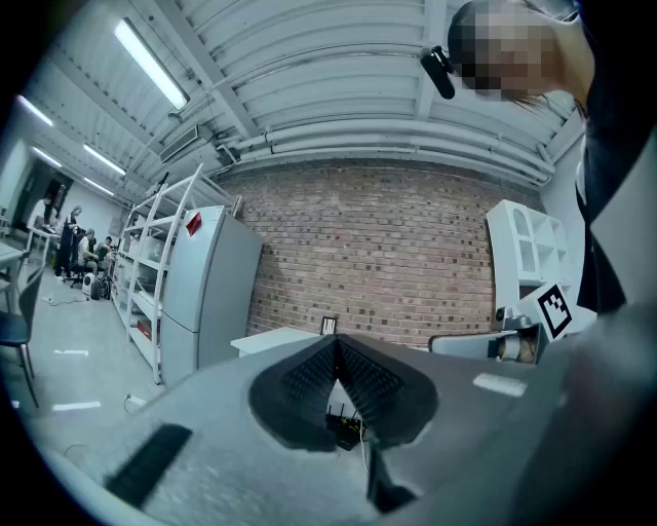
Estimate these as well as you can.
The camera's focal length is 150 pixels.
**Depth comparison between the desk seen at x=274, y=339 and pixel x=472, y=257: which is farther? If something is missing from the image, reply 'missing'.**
Pixel x=472, y=257.

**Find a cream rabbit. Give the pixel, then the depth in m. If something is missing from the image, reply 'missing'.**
missing

